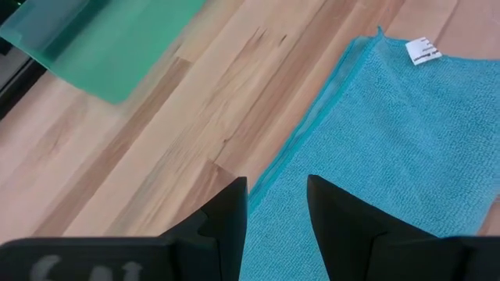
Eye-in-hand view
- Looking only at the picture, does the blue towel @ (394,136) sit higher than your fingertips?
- Yes.
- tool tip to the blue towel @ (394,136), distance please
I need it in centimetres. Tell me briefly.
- About 14.9 cm from the blue towel.
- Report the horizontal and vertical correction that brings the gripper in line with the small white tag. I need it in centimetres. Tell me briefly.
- Shift it 13.9 cm right and 5.6 cm up.
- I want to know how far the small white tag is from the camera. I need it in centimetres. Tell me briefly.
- Estimated at 22.0 cm.
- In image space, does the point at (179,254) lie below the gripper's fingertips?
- Yes.
